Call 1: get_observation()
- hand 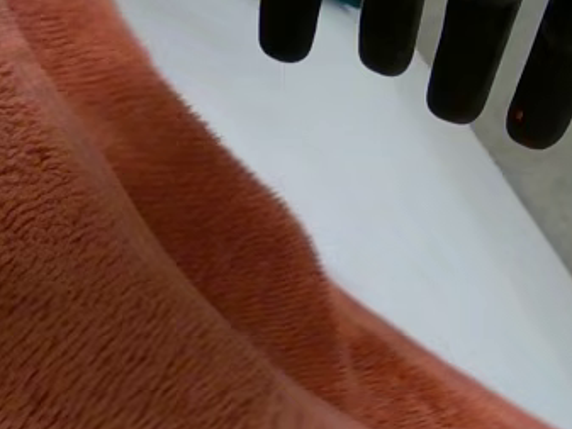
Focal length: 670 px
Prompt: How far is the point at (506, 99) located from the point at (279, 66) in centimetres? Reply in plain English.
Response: The distance from the point at (506, 99) to the point at (279, 66) is 39.5 cm.

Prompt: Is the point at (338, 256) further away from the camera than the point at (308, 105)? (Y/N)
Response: N

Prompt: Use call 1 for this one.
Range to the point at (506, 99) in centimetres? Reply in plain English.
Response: The point at (506, 99) lies at roughly 68.4 cm from the camera.

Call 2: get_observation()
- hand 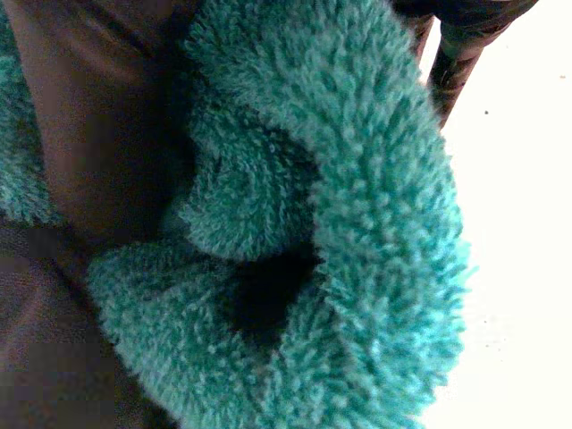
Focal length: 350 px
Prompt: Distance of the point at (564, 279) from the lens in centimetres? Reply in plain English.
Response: Measured from the camera, the point at (564, 279) is 53.2 cm away.

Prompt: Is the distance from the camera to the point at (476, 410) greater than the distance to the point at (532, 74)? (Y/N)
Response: Y

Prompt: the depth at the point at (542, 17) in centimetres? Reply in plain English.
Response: The point at (542, 17) lies at roughly 48.5 cm from the camera.

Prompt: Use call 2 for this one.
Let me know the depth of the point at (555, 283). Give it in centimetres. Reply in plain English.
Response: The z-distance from the camera to the point at (555, 283) is 53.4 cm.

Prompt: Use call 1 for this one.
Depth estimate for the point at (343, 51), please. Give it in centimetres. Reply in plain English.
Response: The camera sees the point at (343, 51) at a depth of 49.6 cm.

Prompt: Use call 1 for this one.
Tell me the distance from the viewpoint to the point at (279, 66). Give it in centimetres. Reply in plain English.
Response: Looking through the camera, the point at (279, 66) is about 36.3 cm away.

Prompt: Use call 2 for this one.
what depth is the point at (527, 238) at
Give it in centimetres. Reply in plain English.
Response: The point at (527, 238) has a depth from the camera of 53.0 cm.

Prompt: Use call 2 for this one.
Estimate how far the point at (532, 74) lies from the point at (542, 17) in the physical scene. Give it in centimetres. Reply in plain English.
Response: Between the point at (542, 17) and the point at (532, 74), the distance is 7.5 cm.

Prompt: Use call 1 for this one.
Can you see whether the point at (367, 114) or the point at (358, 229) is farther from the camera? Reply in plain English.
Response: Of the point at (367, 114) and the point at (358, 229), the one farther from the camera is the point at (367, 114).

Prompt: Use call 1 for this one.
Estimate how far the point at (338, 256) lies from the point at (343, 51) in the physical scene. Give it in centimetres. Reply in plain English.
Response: A straight line from the point at (343, 51) to the point at (338, 256) would be 27.7 cm long.

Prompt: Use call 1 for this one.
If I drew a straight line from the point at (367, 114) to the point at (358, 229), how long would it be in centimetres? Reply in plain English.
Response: Measured in 3D, the distance from the point at (367, 114) to the point at (358, 229) is 15.5 cm.

